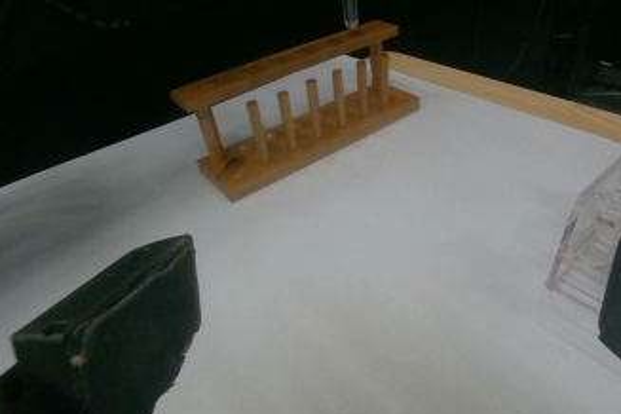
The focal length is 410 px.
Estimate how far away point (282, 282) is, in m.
0.292
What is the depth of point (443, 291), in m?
0.275
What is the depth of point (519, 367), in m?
0.230
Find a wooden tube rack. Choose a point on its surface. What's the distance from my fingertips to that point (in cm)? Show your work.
Where the fingertips would meet: pixel (388, 251), depth ≈ 11.2 cm
Wooden tube rack: pixel (245, 166), depth ≈ 38.1 cm
Forward = object depth - fingertip depth = 38.1 - 11.2 = 26.9 cm
Right of the fingertips ≈ -11.1 cm
Down from the fingertips ≈ -6.3 cm
Straight-line distance = √(forward² + right² + down²) = √(26.9² + (-11.1)² + (-6.3)²) = 29.8 cm
